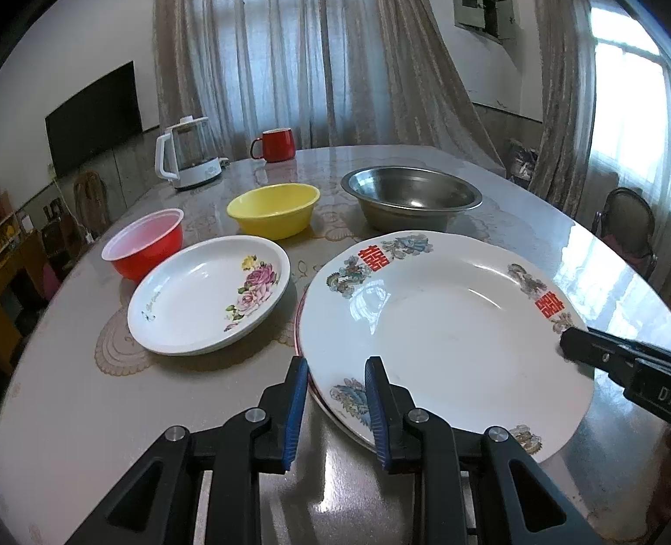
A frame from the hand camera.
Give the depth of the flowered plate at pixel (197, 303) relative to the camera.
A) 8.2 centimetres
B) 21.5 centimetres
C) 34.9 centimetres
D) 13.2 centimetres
B)
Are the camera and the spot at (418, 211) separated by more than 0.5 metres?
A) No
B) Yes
A)
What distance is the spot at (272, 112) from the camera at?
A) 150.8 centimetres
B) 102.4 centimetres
A)
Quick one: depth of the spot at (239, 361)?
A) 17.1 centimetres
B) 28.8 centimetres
A)
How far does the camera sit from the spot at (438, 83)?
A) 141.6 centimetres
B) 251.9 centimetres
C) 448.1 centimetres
A)
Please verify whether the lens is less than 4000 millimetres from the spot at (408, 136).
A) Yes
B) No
A)
